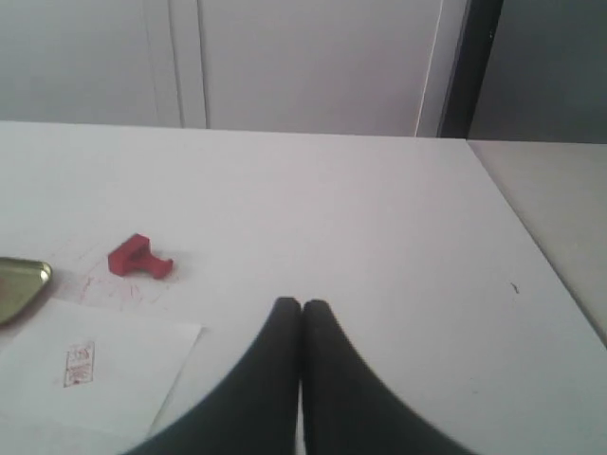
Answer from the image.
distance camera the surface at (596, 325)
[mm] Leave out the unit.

411

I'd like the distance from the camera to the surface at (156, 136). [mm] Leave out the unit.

742

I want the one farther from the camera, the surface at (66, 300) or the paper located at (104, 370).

surface at (66, 300)

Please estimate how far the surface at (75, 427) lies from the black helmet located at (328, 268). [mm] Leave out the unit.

no black helmet in view

